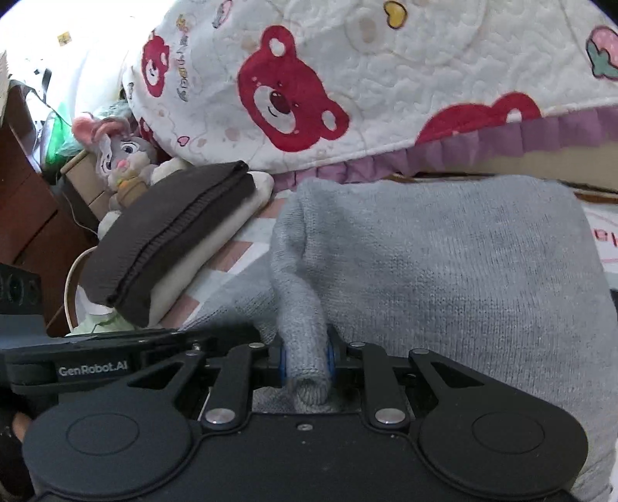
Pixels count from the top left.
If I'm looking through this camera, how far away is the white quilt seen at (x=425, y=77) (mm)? About 304 mm.
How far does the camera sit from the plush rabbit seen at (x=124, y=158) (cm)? About 66.9 cm.
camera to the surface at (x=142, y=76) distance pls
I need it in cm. About 66.5 cm.
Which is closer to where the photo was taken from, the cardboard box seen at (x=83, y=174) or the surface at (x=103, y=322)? The surface at (x=103, y=322).
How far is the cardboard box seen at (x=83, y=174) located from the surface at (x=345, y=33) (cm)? About 86.9 cm.
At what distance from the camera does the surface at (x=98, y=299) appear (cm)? About 34.8 cm.
